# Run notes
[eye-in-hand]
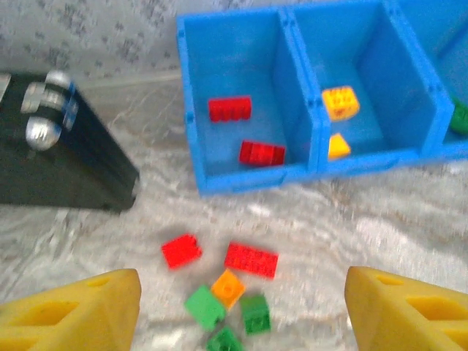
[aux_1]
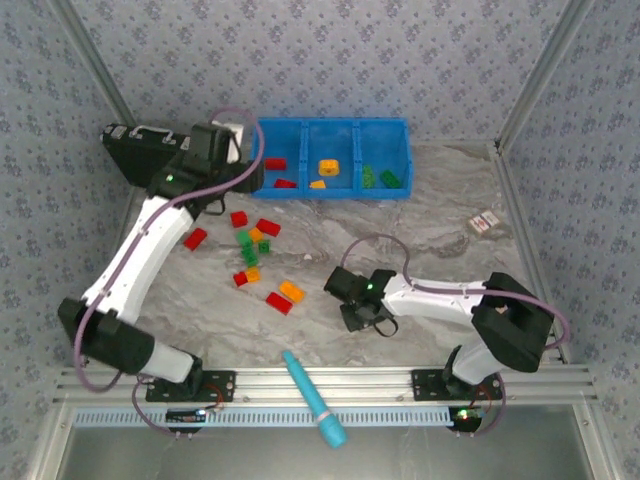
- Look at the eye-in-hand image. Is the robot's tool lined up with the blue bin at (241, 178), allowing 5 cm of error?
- No.
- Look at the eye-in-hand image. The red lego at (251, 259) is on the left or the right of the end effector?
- Right.
